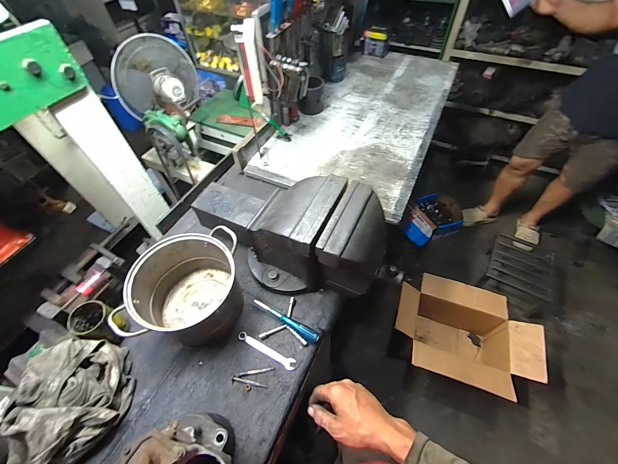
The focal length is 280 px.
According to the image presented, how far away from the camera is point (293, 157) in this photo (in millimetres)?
1056

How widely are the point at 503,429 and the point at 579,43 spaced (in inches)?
87.43

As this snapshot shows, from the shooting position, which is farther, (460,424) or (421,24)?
(421,24)

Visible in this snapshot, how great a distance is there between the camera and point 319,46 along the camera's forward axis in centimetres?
123.5

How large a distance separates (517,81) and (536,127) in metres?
0.864

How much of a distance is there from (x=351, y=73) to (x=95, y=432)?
1.636 metres

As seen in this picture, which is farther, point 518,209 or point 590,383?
point 518,209

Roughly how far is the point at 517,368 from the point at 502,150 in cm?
156.1

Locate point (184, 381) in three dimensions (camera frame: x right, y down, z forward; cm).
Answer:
(-28.9, 34.6, 64.3)

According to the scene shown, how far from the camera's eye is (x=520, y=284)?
1.623m

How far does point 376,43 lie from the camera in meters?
1.480

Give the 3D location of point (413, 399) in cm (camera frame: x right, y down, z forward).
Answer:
(50.2, 80.9, 133.8)

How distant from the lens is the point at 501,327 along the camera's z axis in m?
1.304

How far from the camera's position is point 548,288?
1.531 m

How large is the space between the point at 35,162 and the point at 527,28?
3.505 m

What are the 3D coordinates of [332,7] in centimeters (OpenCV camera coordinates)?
(10.4, -98.3, 121.4)

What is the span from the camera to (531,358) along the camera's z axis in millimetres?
1174

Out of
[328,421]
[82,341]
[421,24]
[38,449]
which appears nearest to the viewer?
[328,421]

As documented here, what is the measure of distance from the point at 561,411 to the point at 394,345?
80.3 centimetres

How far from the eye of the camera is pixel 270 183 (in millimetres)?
1005

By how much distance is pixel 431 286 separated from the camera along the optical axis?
138.5cm

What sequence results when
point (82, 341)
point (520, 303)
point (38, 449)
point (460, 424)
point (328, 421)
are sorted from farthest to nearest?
point (520, 303) → point (460, 424) → point (82, 341) → point (38, 449) → point (328, 421)
